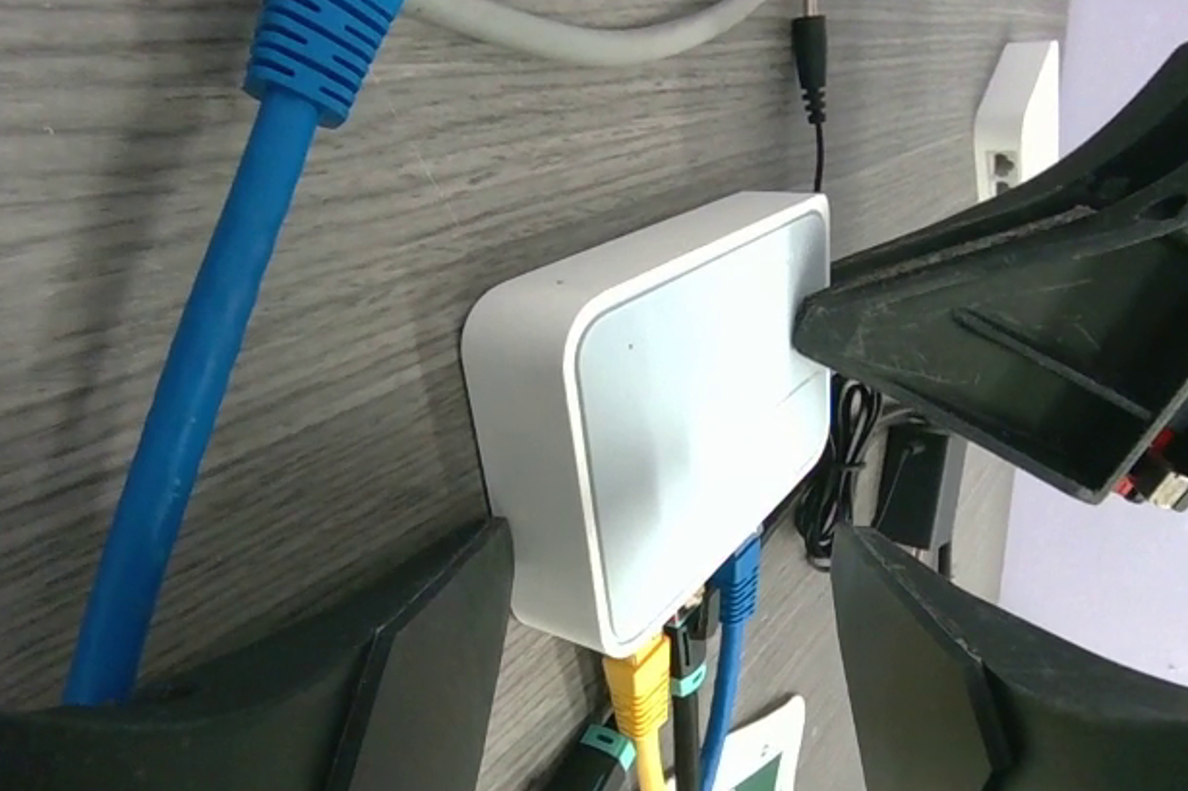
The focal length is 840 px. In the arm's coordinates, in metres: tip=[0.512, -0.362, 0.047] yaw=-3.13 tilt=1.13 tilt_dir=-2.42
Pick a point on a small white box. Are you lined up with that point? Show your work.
Small white box: at (651, 403)
Going straight down, the gripper lands at: (643, 530)
Offset right in the image ≈ 0.002 m
Offset up in the image ≈ 0.023 m
Image right, in the arm's axes = (cos(yaw), sin(yaw)) = (cos(-3.13), sin(-3.13)) = (-1.000, -0.012)
Image up, in the arm's axes = (-sin(yaw), cos(yaw)) = (0.012, -1.000)
Move = offset right * image right + offset up * image up = 0.002 * (-1.000, -0.012) + 0.023 * (0.012, -1.000) = (-0.002, -0.023) m
Goal = tip + move = (0.512, -0.362) + (-0.002, -0.023) = (0.510, -0.385) m
Length of the move = sqrt((-0.002)^2 + (-0.023)^2) = 0.023 m
Lined up (within 0.02 m)? 0.023 >= 0.02, so no
